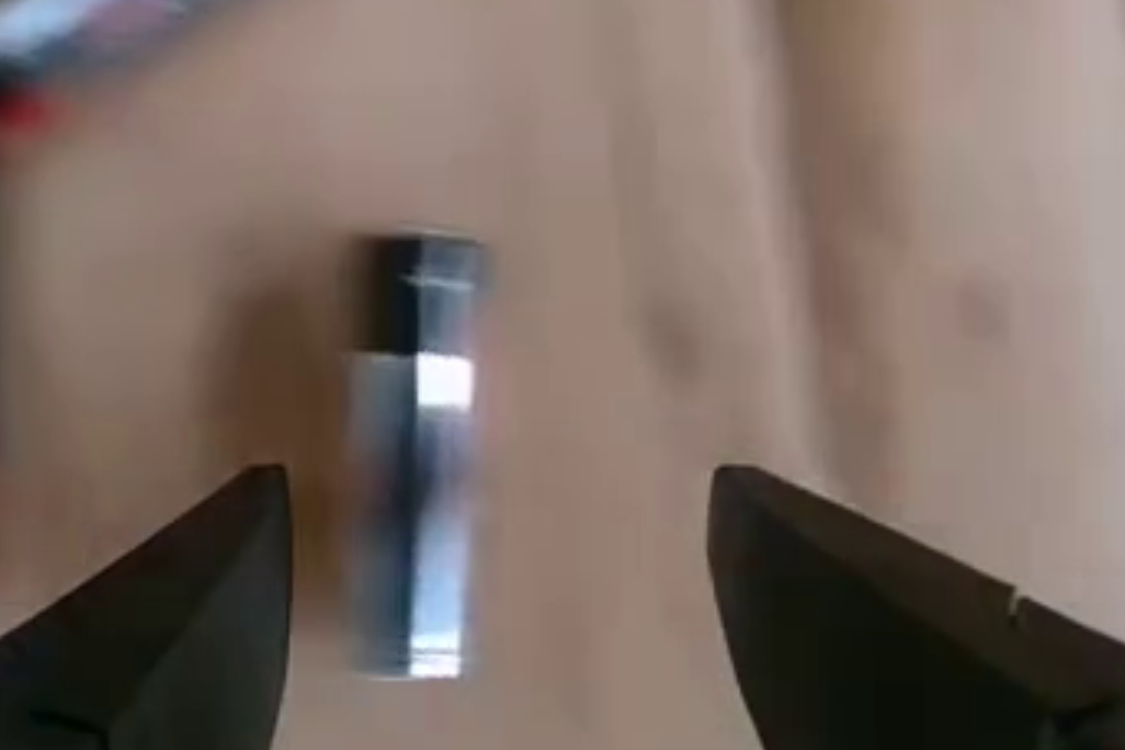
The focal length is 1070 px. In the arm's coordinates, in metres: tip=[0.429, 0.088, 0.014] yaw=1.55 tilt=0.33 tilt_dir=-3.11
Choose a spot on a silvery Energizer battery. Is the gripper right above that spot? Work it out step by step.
Silvery Energizer battery: pixel (422, 271)
Going straight down, the gripper lands at: (518, 489)
Error right in the picture ~ -0.011 m
Error up in the picture ~ 0.025 m
Picture right, in the arm's axes = (cos(yaw), sin(yaw)) = (cos(1.55), sin(1.55)) = (0.021, 1.000)
Picture up, in the arm's axes = (-sin(yaw), cos(yaw)) = (-1.000, 0.021)
Move = error right * picture right + error up * picture up = -0.011 * (0.021, 1.000) + 0.025 * (-1.000, 0.021) = (-0.025, -0.010) m
Goal = tip + move = (0.429, 0.088) + (-0.025, -0.010) = (0.404, 0.078) m
Length of the move = sqrt((-0.025)**2 + (-0.010)**2) = 0.027 m
Lined up (within 0.02 m)? 0.027 >= 0.02, so no
